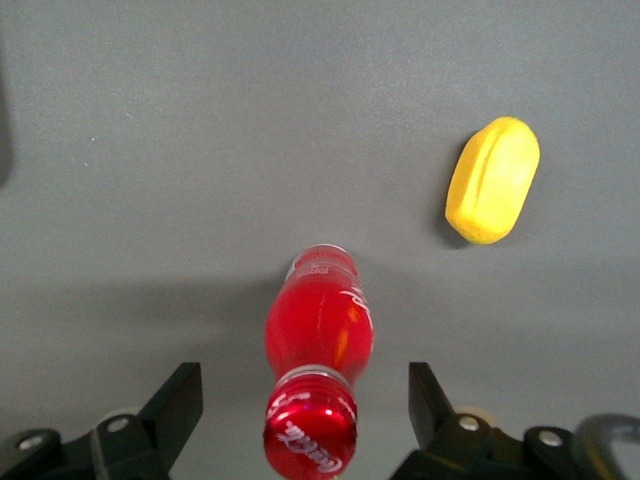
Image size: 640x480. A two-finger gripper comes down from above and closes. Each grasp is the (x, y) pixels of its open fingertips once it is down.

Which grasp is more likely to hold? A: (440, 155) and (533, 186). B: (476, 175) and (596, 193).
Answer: A

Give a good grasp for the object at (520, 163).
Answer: [[427, 164], [539, 194]]

